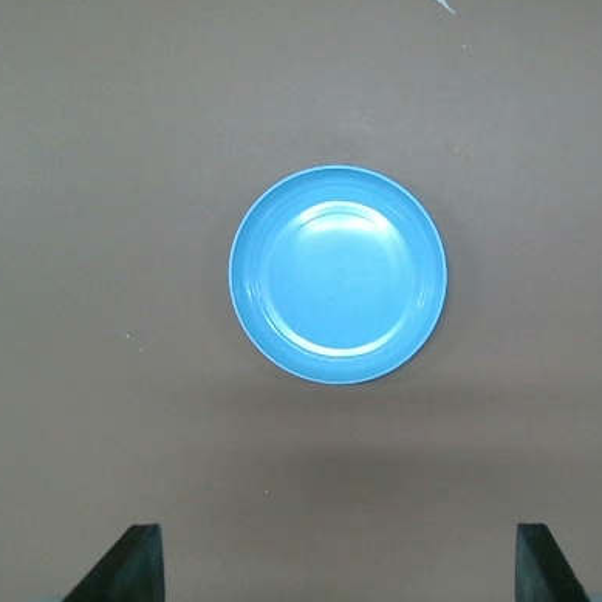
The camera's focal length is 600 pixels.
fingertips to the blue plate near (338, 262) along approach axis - 40.3 cm
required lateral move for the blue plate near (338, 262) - left
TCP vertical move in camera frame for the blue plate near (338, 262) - up
